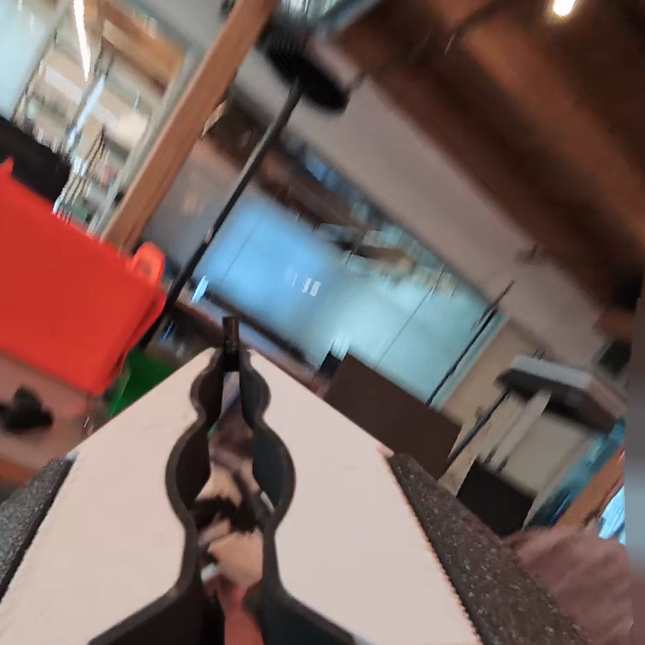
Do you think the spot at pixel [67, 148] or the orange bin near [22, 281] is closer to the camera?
orange bin near [22, 281]
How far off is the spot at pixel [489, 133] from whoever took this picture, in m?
5.37
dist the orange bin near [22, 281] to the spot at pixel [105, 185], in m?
3.76
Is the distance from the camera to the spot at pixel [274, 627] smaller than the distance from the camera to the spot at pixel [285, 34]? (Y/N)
Y.
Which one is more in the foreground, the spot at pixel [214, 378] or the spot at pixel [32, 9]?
spot at pixel [214, 378]
